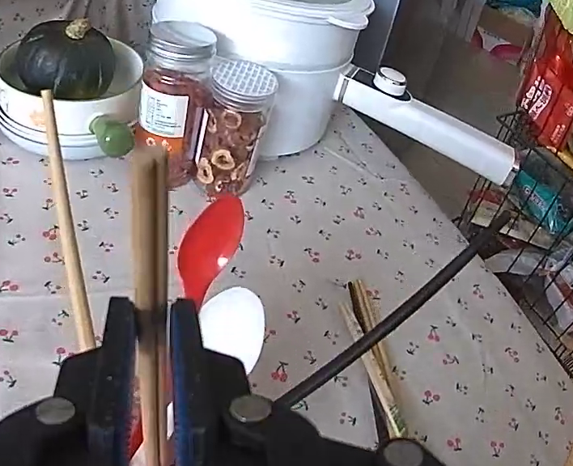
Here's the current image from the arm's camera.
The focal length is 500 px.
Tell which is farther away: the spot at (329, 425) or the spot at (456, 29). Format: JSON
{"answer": "spot at (456, 29)"}
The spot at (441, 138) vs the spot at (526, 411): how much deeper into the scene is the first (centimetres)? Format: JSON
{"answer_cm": 10.9}
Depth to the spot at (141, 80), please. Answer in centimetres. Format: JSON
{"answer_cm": 42.8}
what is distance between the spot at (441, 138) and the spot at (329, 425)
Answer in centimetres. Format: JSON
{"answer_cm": 30.0}
